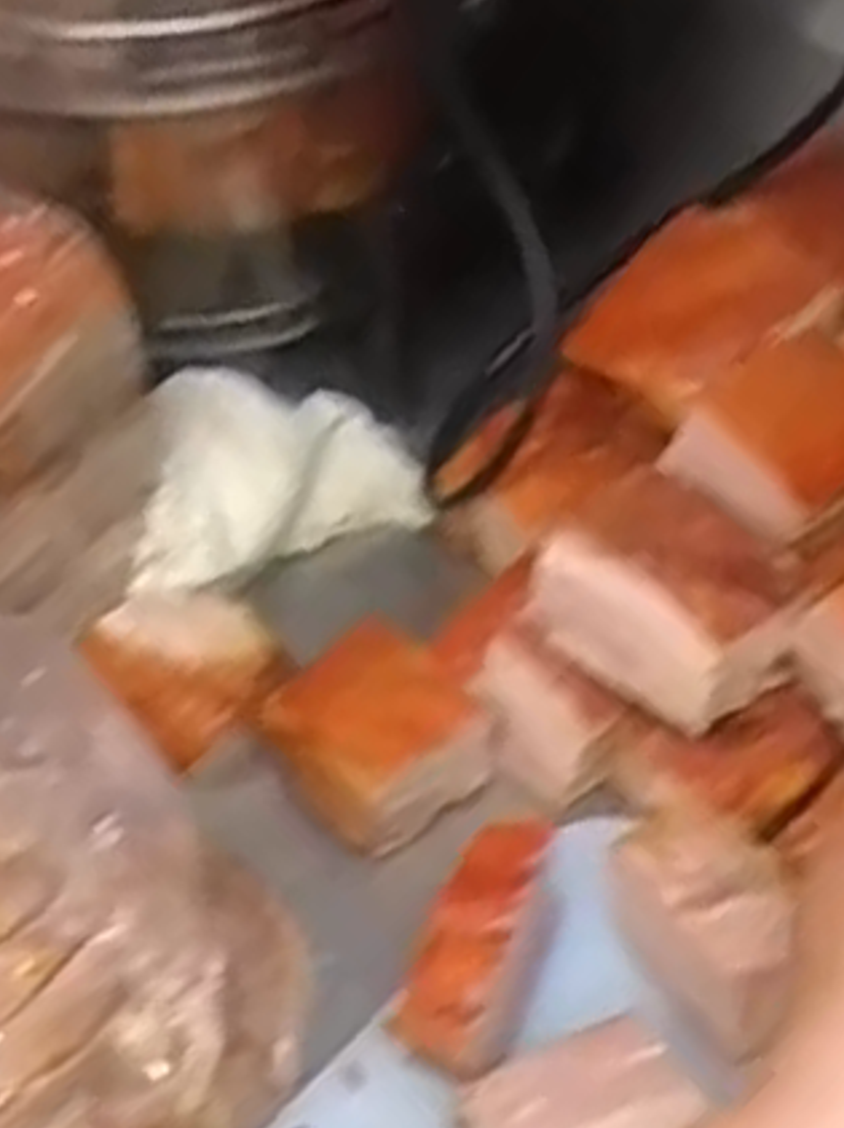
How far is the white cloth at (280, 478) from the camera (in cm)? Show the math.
Edges: (146, 508), (430, 508)
Physical size ≈ 12.6 cm
Size in pixels = 430 − 146 = 284 px
Focal length ≈ 1740 px
Depth = focal length × physical size / size in pixels = 1740 × 12.6 / 284 = 77.2 cm
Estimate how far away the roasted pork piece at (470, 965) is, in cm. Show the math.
Edges: (530, 816), (433, 1069)
Physical size ≈ 9.0 cm
Size in pixels = √((530 − 433)² + (1069 − 816)²) = 271 px
Depth = focal length × physical size / size in pixels = 1740 × 9.0 / 271 = 57.8 cm
